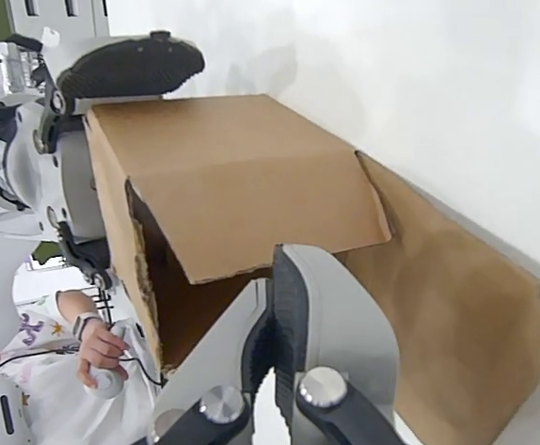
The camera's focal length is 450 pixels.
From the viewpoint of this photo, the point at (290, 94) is 7.4 inches away.
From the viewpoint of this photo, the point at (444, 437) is 5.1 inches away.
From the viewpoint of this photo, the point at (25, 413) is 32.5 inches away.
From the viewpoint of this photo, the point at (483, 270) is 4.2 inches away.
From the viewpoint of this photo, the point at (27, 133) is 9.7 inches away.
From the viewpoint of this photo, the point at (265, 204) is 5.5 inches away.
